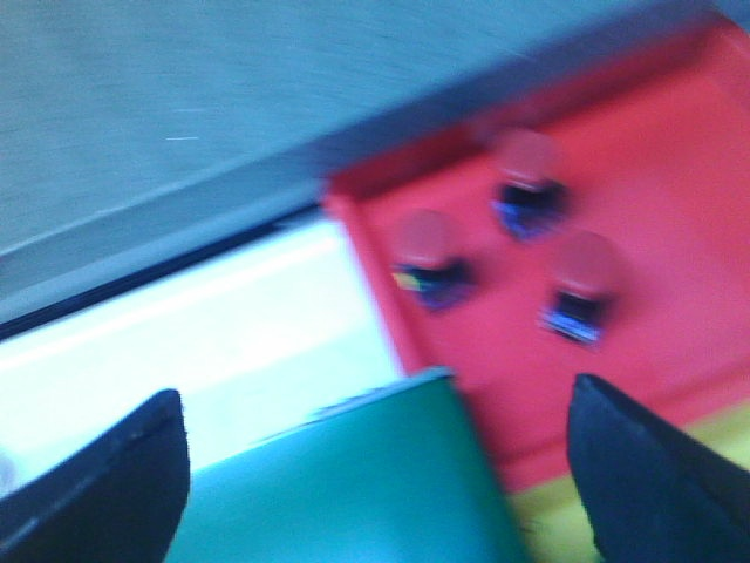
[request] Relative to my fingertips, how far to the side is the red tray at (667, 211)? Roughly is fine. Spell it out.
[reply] right by eight inches
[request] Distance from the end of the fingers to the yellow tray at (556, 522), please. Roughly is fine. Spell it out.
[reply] nine inches
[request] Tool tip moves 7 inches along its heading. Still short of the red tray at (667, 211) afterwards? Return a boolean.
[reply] true
